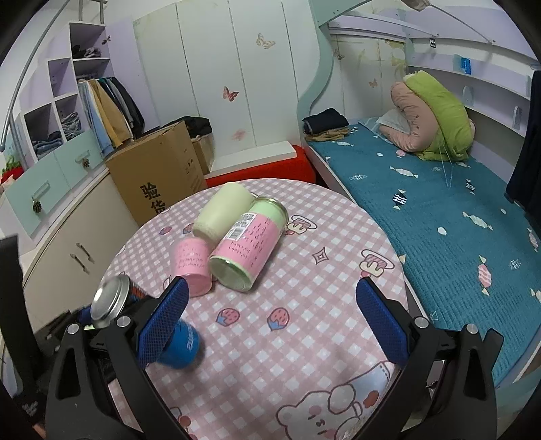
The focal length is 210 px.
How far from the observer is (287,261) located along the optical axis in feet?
0.99

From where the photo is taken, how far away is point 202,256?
27.7cm

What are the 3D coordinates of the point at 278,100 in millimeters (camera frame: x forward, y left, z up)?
(1435, -58, 932)

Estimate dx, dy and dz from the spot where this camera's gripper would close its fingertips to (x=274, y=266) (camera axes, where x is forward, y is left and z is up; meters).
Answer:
(0.170, -0.004, -0.031)

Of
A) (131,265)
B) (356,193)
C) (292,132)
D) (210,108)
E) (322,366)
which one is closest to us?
(322,366)

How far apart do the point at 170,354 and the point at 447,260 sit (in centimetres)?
75.1

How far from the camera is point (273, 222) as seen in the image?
296 millimetres

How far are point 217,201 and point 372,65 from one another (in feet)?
6.00

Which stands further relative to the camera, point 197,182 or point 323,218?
point 197,182

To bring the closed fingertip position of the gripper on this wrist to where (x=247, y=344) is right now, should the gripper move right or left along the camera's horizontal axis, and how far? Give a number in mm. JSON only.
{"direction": "left", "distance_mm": 28}

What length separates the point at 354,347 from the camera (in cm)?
18.4

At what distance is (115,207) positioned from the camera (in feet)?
3.10

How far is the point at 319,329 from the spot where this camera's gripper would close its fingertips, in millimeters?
132

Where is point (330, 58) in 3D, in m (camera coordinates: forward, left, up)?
(1.208, -0.460, 1.248)

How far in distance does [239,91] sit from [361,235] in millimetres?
1497

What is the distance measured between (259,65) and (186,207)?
53.43 inches

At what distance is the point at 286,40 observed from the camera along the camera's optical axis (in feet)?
3.70

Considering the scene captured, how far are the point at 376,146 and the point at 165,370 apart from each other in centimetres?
149.2

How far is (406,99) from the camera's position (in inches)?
38.60

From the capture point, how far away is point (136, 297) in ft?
0.47

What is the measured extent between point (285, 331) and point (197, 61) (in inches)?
67.08

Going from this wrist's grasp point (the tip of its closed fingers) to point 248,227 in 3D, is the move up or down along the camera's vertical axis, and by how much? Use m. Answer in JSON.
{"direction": "up", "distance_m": 0.027}

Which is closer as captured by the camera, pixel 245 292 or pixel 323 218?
pixel 245 292

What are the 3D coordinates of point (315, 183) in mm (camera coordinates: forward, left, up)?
(1544, -338, 277)

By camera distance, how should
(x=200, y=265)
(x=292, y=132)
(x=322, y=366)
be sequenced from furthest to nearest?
(x=292, y=132) > (x=200, y=265) > (x=322, y=366)

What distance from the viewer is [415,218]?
66.4 centimetres

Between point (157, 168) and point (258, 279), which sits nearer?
point (258, 279)
